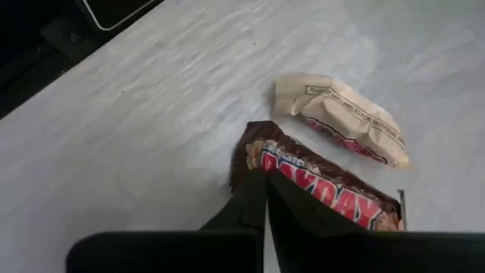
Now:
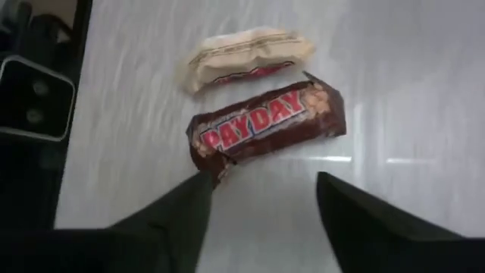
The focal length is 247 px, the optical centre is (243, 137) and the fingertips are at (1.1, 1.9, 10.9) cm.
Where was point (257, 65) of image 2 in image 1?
[356, 138]
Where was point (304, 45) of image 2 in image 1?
[403, 155]
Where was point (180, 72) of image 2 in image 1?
[289, 83]
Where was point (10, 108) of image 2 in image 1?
out of view
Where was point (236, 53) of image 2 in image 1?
[351, 114]
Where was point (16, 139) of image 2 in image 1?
out of view
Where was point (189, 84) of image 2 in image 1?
[285, 101]
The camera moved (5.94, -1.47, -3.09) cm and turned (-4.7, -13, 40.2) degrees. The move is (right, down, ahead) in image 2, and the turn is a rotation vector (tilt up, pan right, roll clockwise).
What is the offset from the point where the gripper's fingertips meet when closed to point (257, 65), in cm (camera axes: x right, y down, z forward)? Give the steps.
Match in image 1: (356, 138)
Lens distortion: small
With the camera's turn undone = (356, 138) rotated by (4.7, 13, -40.2) degrees = (392, 13)
Parallax in x = 392 - 257 = 135 px
Pixels from centre = 392 - 243 = 149 px
Depth = (focal length * move right - pixels from centre * move ahead) / parallax = (247 * 5.94 - 149 * (-3.09)) / 135 = (1467.18 - (-460.41)) / 135 = 1927.59 / 135 = 14.3 cm
Right of the camera = (x - centre x) * depth / focal length = (257 - 243) * 14.3 / 247 = 0.8 cm
Down from the camera = (y - centre y) * depth / focal length = (65 - 137) * 14.3 / 247 = -4.2 cm
Offset = (right, down, depth) - fingertips = (0.8, -4.2, 14.3) - (1.1, 1.9, 10.9) = (-0.3, -6.1, 3.4) cm
Between the fingers? no
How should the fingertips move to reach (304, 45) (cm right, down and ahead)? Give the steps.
Match in image 1: (403, 155)
Lens distortion: small
With the camera's turn undone = (403, 155) rotated by (4.7, 13, -40.2) degrees = (456, -15)
Parallax in x = 456 - 304 = 152 px
Pixels from centre = 456 - 243 = 213 px
Depth = (focal length * move right - pixels from centre * move ahead) / parallax = (247 * 5.94 - 213 * (-3.09)) / 152 = (1467.18 - (-658.17)) / 152 = 2125.35 / 152 = 14.0 cm
Right of the camera = (x - centre x) * depth / focal length = (304 - 243) * 14.0 / 247 = 3.5 cm
Down from the camera = (y - centre y) * depth / focal length = (45 - 137) * 14.0 / 247 = -5.2 cm
Offset = (right, down, depth) - fingertips = (3.5, -5.2, 14.0) - (1.1, 1.9, 10.9) = (2.4, -7.1, 3.1) cm
Between the fingers? no
